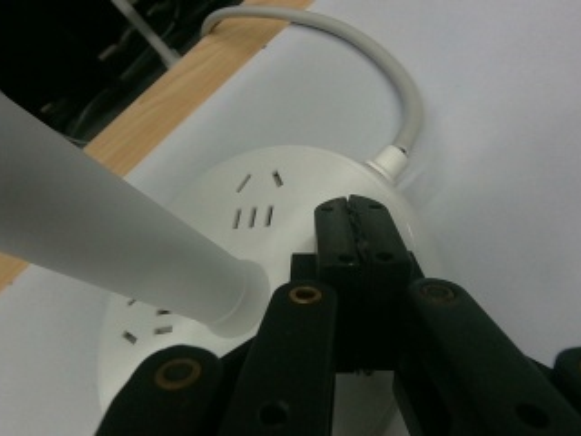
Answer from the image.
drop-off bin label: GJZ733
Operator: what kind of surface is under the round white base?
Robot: a plain, pale flat surface
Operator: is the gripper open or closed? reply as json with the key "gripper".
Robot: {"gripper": "closed"}
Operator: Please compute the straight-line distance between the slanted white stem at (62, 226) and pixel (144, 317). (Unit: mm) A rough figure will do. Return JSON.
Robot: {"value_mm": 74}
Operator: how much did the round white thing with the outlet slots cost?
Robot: i can't tell its price from a photo.
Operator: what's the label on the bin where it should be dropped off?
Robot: GJZ733
